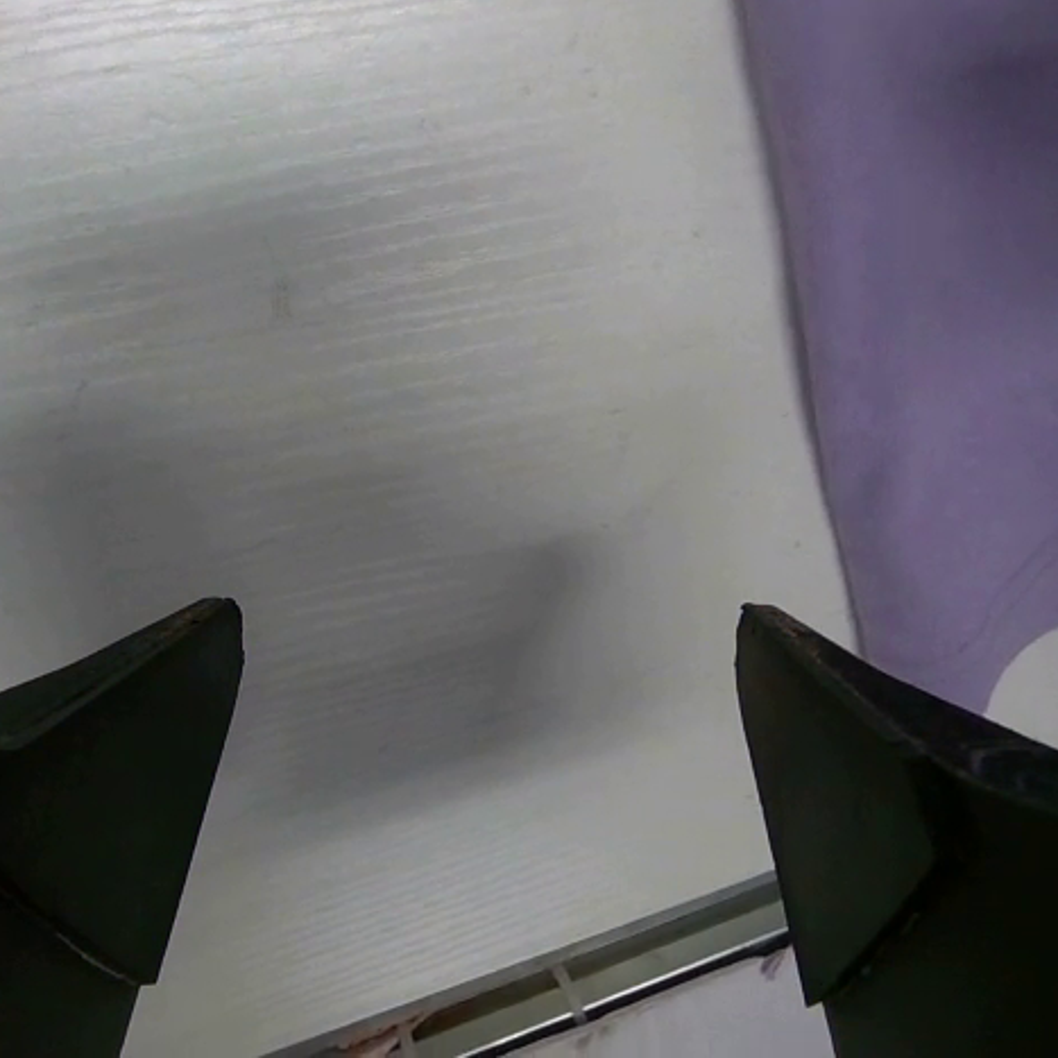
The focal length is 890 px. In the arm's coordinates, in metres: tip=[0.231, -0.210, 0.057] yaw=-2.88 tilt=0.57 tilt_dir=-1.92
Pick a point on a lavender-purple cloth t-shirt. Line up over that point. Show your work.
Lavender-purple cloth t-shirt: at (1018, 152)
Where the gripper would land: (417, 517)
Error right in the picture ≈ 0.137 m
Error up in the picture ≈ 0.070 m
Picture right, in the arm's axes = (cos(yaw), sin(yaw)) = (cos(-2.88), sin(-2.88)) = (-0.966, -0.259)
Picture up, in the arm's axes = (-sin(yaw), cos(yaw)) = (0.259, -0.966)
Move = error right * picture right + error up * picture up = 0.137 * (-0.966, -0.259) + 0.070 * (0.259, -0.966) = (-0.114, -0.103) m
Target = tip + move = (0.231, -0.210) + (-0.114, -0.103) = (0.117, -0.313) m
Length of the move = sqrt((-0.114)^2 + (-0.103)^2) = 0.154 m
Lined up before moving (within 0.02 m)? 0.154 >= 0.02, so no
